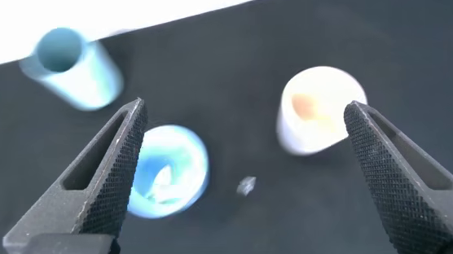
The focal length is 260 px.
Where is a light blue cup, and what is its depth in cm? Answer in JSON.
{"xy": [162, 168], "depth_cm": 28.3}
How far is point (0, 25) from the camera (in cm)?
38.0
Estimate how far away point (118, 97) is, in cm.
38.1
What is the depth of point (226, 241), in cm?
30.6
